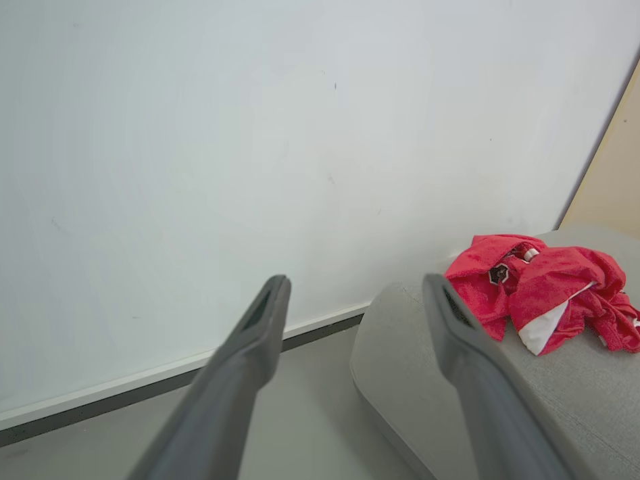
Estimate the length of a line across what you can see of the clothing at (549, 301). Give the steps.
Physical size ≈ 14.8 cm
Endpoints: (539, 355), (561, 247)
Size in the image = √((561 − 539)² + (355 − 247)²) = 110 px
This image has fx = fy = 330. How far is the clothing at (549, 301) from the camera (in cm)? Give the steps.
Depth = focal length × physical size / size in the image = 330 × 14.8 / 110 = 44.4 cm
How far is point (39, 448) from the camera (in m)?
0.51
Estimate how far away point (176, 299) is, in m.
0.58
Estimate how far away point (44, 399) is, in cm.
51.2
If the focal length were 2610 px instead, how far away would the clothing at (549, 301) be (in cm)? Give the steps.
Depth = focal length × physical size / size in the image = 2610 × 14.8 / 110 = 351.2 cm
